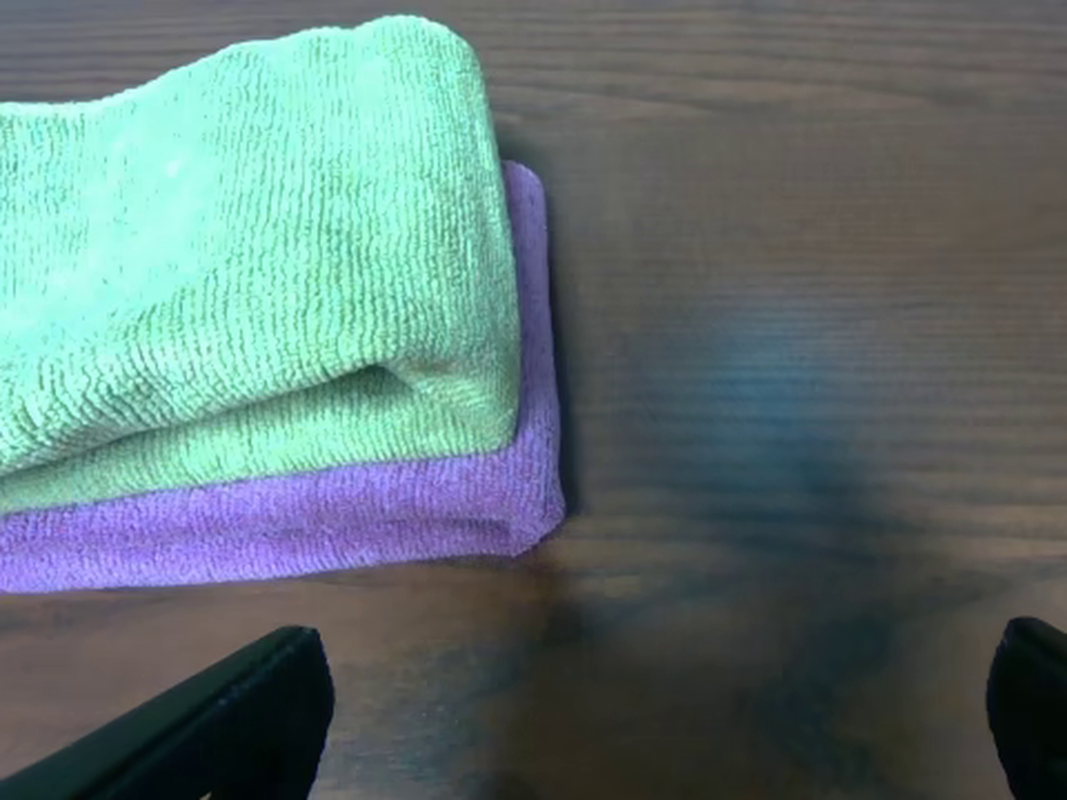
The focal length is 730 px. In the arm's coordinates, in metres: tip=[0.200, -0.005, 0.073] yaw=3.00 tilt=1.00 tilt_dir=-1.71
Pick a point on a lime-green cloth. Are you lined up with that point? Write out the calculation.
Lime-green cloth: at (223, 274)
Where the gripper would land if lowered straight down: (640, 735)
Gap right in the image ~ -0.077 m
Gap up in the image ~ 0.068 m
Image right, in the arm's axes = (cos(yaw), sin(yaw)) = (cos(3.00), sin(3.00)) = (-0.990, 0.141)
Image up, in the arm's axes = (-sin(yaw), cos(yaw)) = (-0.141, -0.990)
Move = gap right * image right + gap up * image up = -0.077 * (-0.990, 0.141) + 0.068 * (-0.141, -0.990) = (0.067, -0.078) m
Target = tip + move = (0.200, -0.005) + (0.067, -0.078) = (0.267, -0.083) m
Length of the move = sqrt(0.067**2 + (-0.078)**2) = 0.103 m
Lined up (within 0.02 m)? 0.103 >= 0.02, so no
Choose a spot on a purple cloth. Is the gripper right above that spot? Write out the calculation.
Purple cloth: at (361, 514)
Where the gripper would land if lowered straight down: (640, 735)
Gap right in the image ~ -0.066 m
Gap up in the image ~ 0.044 m
Image right, in the arm's axes = (cos(yaw), sin(yaw)) = (cos(3.00), sin(3.00)) = (-0.990, 0.141)
Image up, in the arm's axes = (-sin(yaw), cos(yaw)) = (-0.141, -0.990)
Move = gap right * image right + gap up * image up = -0.066 * (-0.990, 0.141) + 0.044 * (-0.141, -0.990) = (0.059, -0.053) m
Target = tip + move = (0.200, -0.005) + (0.059, -0.053) = (0.259, -0.058) m
Length of the move = sqrt(0.059**2 + (-0.053)**2) = 0.079 m
Lined up (within 0.02 m)? 0.079 >= 0.02, so no
